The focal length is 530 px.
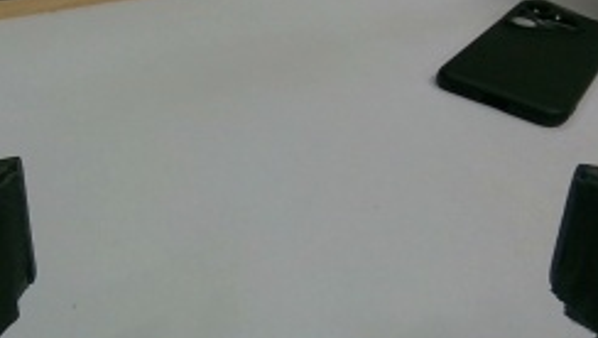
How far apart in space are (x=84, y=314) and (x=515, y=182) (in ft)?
0.68

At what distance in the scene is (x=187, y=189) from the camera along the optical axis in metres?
0.24

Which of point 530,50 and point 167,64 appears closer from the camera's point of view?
point 167,64

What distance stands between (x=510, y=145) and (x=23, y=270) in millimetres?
265

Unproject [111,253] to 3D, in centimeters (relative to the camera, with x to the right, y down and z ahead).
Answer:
(-7.5, 3.4, 20.6)

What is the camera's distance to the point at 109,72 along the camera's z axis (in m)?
0.32

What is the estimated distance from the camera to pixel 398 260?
221 mm

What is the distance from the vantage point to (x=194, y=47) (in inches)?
13.90

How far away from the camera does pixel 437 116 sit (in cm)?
31.2

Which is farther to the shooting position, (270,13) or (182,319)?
(270,13)

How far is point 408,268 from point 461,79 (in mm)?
154

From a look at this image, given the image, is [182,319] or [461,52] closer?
[182,319]

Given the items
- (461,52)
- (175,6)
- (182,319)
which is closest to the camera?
(182,319)

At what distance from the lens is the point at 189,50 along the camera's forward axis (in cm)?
35.0

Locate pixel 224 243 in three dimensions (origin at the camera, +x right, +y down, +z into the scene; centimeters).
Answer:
(-3.1, 3.1, 21.8)

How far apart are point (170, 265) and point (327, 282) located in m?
0.06

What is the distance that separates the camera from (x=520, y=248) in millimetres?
235

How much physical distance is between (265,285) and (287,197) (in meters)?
0.05

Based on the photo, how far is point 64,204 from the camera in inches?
8.82

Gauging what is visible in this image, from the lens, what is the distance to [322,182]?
0.837 feet

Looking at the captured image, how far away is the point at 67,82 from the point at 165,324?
0.608ft

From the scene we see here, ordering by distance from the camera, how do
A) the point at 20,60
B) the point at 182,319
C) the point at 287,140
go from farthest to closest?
the point at 20,60 > the point at 287,140 > the point at 182,319

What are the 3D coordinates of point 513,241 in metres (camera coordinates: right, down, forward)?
(0.091, 0.031, 0.238)
